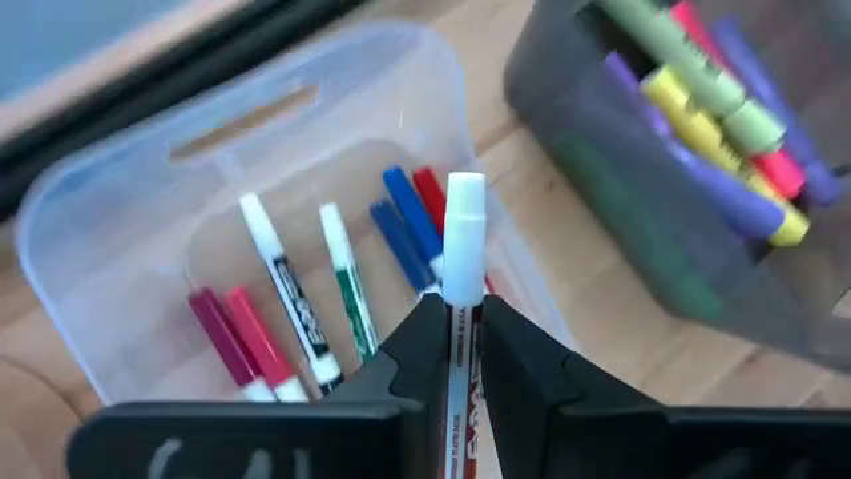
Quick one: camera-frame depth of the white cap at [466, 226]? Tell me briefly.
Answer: Depth: 96 mm.
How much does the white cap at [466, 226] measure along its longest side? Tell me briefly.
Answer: My estimate is 30 mm.
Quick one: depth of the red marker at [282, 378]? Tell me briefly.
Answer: Roughly 185 mm from the viewpoint.
